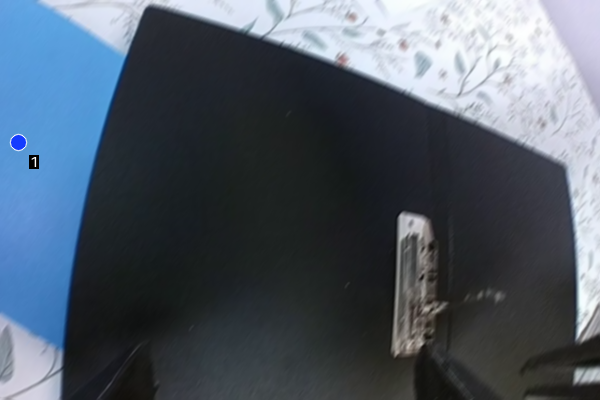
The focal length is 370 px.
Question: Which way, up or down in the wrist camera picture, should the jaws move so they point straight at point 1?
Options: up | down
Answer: up

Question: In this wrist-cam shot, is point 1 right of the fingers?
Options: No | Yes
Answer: No

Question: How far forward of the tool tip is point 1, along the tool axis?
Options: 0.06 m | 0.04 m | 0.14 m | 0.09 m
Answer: 0.09 m

